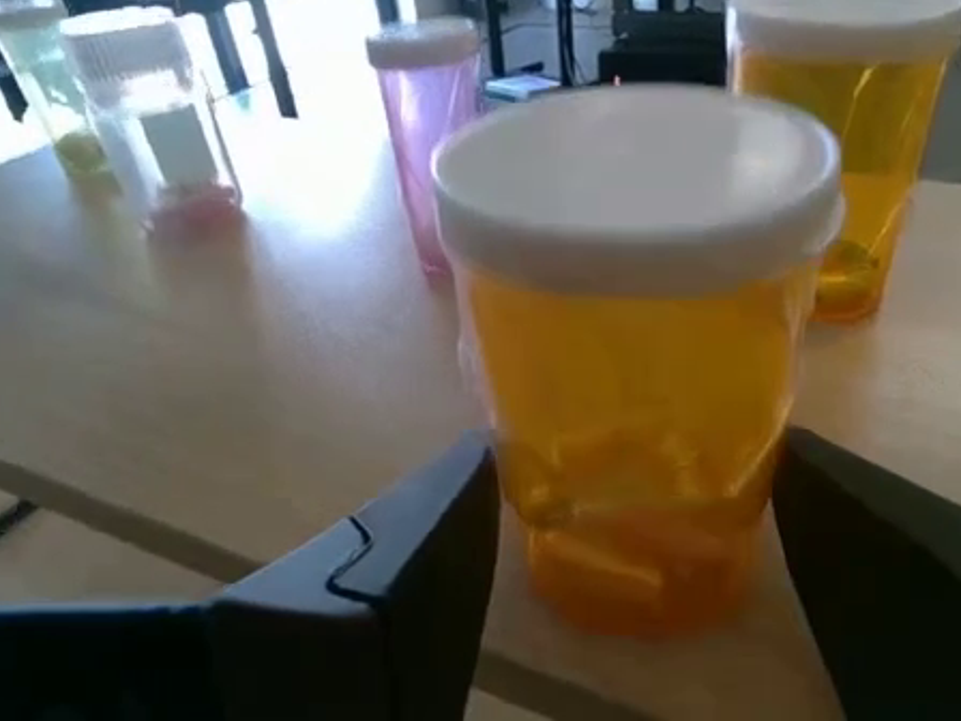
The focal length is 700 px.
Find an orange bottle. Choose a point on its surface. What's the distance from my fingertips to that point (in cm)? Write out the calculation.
Where the fingertips would meet: at (648, 454), depth ≈ 10.9 cm
Orange bottle: at (642, 380), depth ≈ 7.5 cm
Forward = object depth - fingertip depth = 7.5 - 10.9 = -3.4 cm
Right of the fingertips ≈ -0.4 cm
Down from the fingertips ≈ -1.4 cm
Straight-line distance = sqrt(forward^2 + right^2 + down^2) = sqrt((-3.4)^2 + (-0.4)^2 + (-1.4)^2) = 3.7 cm
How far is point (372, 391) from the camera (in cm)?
15.0
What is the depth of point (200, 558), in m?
0.12
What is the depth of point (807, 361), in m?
0.15
